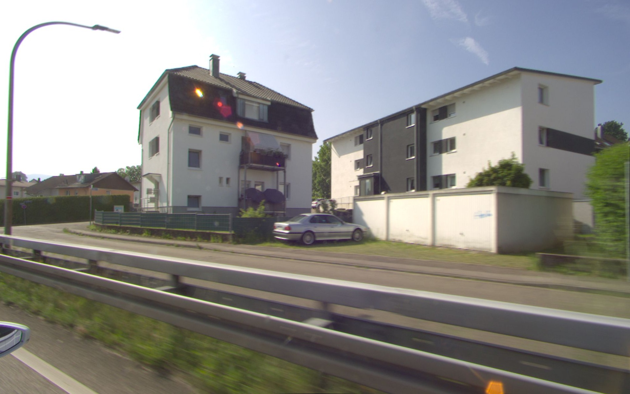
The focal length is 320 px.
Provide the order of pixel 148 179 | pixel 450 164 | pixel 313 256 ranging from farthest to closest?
pixel 148 179 > pixel 450 164 > pixel 313 256

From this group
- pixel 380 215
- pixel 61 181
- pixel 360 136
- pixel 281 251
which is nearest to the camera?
pixel 281 251

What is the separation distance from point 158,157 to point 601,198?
85.9 feet

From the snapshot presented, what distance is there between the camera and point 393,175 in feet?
99.4

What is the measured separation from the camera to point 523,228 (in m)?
12.7

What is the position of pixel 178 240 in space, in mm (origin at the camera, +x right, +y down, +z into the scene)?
(-6951, 1855, 16415)

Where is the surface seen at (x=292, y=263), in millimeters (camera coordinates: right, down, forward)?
(-755, 1936, 10692)

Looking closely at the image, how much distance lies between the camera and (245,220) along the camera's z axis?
1619cm

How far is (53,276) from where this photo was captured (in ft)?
15.2

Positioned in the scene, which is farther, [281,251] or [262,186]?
[262,186]

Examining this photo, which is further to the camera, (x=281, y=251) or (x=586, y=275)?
(x=281, y=251)

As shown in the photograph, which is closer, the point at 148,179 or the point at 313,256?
the point at 313,256

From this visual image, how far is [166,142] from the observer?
76.7 ft

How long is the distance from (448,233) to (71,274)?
1309 cm

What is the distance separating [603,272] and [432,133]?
20.7 meters

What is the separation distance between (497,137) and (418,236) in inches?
486

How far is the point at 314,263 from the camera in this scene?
1090 cm

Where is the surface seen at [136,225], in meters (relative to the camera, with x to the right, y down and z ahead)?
(-11.53, 1.36, 20.71)

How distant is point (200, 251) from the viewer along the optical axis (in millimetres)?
13358

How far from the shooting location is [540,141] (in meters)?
23.3

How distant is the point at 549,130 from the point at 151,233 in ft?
89.7

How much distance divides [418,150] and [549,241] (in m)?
15.2

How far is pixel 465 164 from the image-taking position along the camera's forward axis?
2478 centimetres
